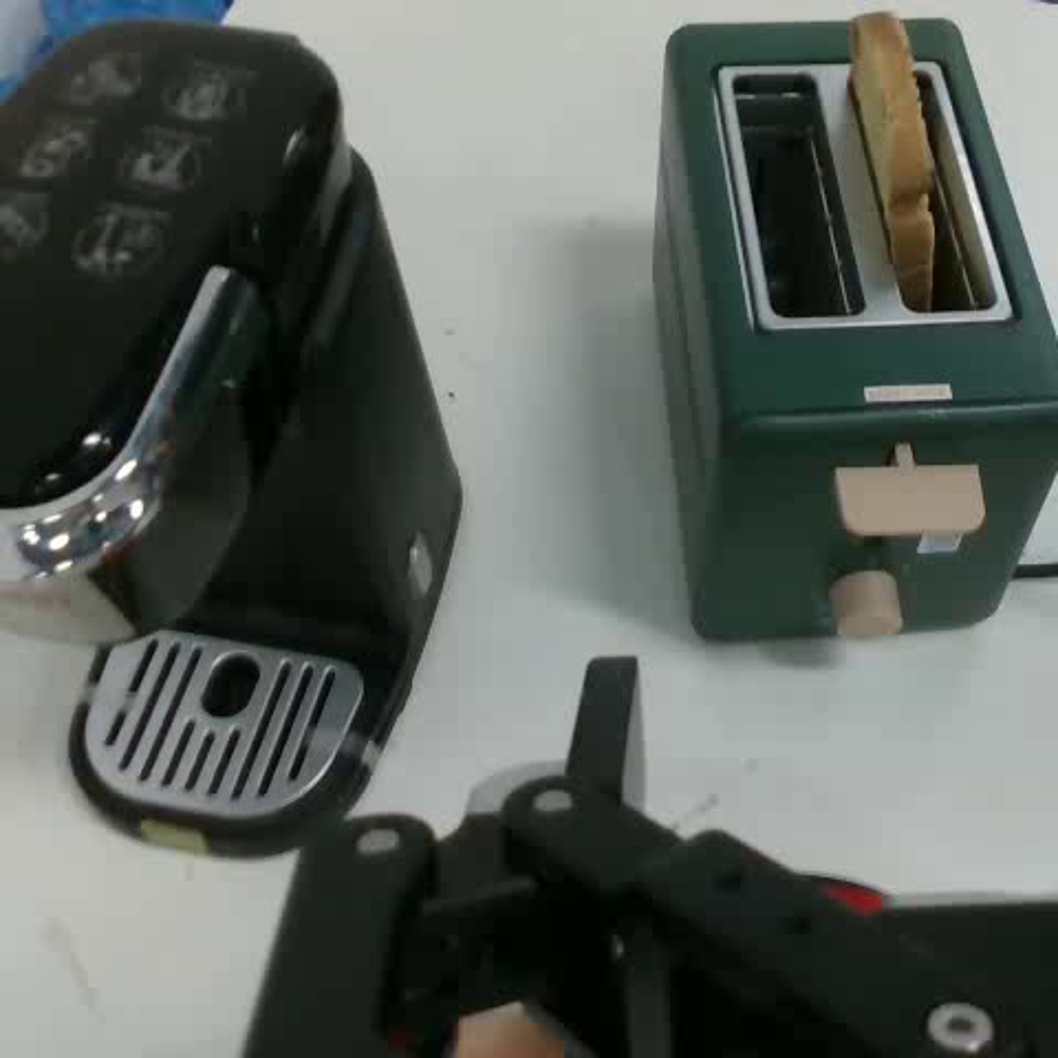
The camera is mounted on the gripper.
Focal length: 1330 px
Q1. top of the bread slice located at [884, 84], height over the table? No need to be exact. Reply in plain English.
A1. Measured up from the table, the highest point of the bread slice located at [884, 84] is at 21 centimetres.

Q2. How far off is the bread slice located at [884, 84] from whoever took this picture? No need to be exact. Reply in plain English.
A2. From the viewpoint of this photo, the bread slice located at [884, 84] is 46 centimetres away.

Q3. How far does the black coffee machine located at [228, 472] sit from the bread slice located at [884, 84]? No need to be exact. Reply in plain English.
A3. The bread slice located at [884, 84] and the black coffee machine located at [228, 472] are 26 centimetres apart.

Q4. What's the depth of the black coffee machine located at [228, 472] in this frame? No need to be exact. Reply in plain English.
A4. In camera coordinates, the black coffee machine located at [228, 472] has a depth of 35 centimetres.

